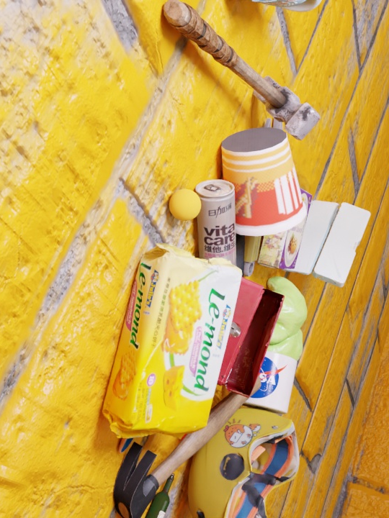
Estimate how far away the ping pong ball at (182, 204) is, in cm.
83.3
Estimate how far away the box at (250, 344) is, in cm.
96.5
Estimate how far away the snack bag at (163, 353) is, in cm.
82.5
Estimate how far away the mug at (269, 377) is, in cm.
113.3
